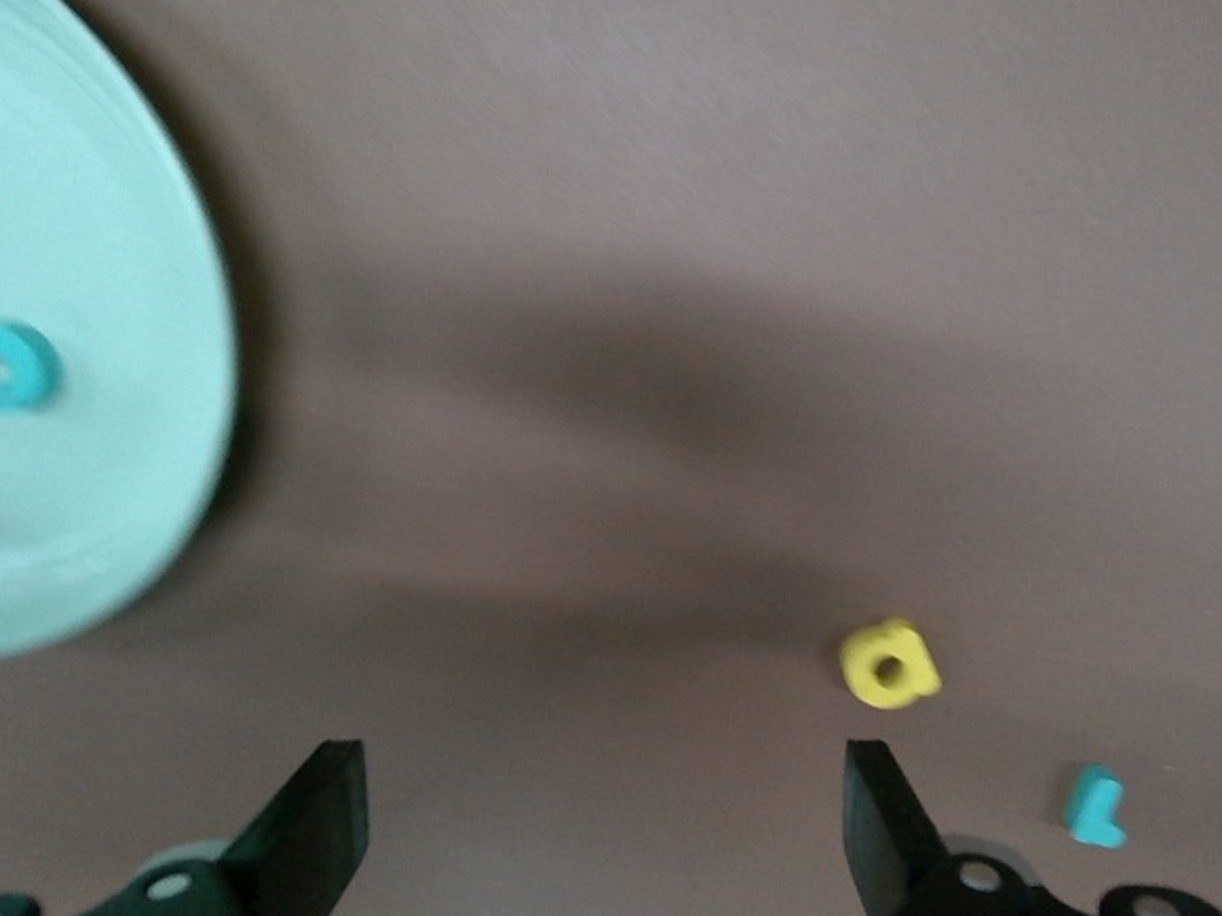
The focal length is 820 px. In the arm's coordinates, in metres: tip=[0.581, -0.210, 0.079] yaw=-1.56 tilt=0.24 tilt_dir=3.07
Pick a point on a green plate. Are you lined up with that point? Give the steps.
Green plate: pixel (96, 247)
Where the gripper would land: (629, 563)
Error right in the image ≈ -0.139 m
Error up in the image ≈ 0.096 m
Image right, in the arm's axes = (cos(yaw), sin(yaw)) = (cos(-1.56), sin(-1.56)) = (0.011, -1.000)
Image up, in the arm's axes = (-sin(yaw), cos(yaw)) = (1.000, 0.011)
Move = error right * image right + error up * image up = -0.139 * (0.011, -1.000) + 0.096 * (1.000, 0.011) = (0.094, 0.140) m
New position = tip + move = (0.581, -0.210) + (0.094, 0.140) = (0.675, -0.070) m
Distance to move = sqrt(0.094^2 + 0.140^2) = 0.169 m
Lined up (within 0.02 m)? 0.169 >= 0.02, so no
